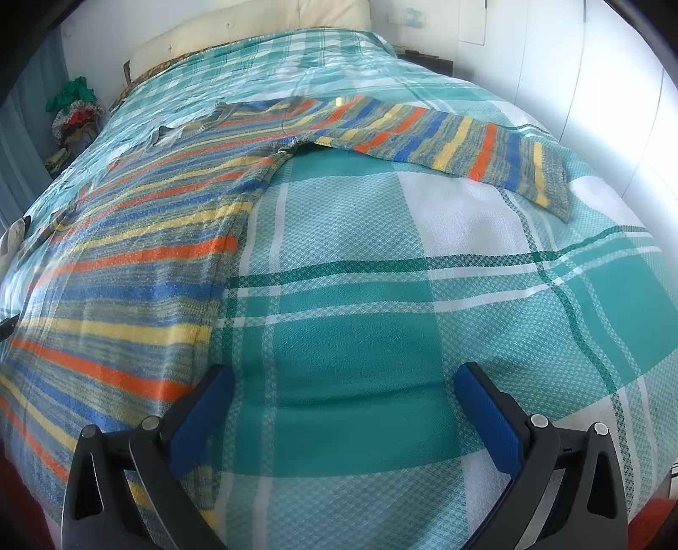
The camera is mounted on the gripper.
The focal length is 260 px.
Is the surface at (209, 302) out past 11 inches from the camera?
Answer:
No
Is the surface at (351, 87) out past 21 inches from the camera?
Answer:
No
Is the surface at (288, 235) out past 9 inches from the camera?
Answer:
No
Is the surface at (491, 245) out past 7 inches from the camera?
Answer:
No
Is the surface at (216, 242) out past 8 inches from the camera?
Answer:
No
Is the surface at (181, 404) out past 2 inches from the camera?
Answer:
Yes
